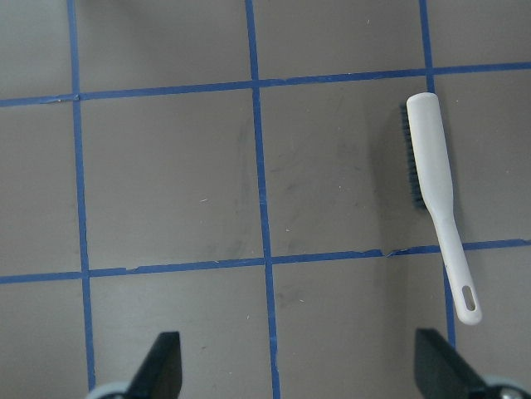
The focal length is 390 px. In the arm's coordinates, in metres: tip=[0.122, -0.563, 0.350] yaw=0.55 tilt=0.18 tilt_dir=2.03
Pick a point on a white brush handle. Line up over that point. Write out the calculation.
White brush handle: at (432, 164)
Spot straight below the gripper: (275, 264)
Gap right in the picture ≈ 0.189 m
Gap up in the picture ≈ 0.120 m
Picture right, in the arm's axes = (cos(yaw), sin(yaw)) = (cos(0.55), sin(0.55)) = (0.853, 0.523)
Picture up, in the arm's axes = (-sin(yaw), cos(yaw)) = (-0.523, 0.853)
Move = gap right × picture right + gap up × picture up = 0.189 × (0.853, 0.523) + 0.120 × (-0.523, 0.853) = (0.098, 0.201) m
Goal = tip + move = (0.122, -0.563) + (0.098, 0.201) = (0.220, -0.362) m
Distance to move = √(0.098² + 0.201²) = 0.224 m
Lined up before the move (within 0.02 m)? 0.224 ≥ 0.02, so no
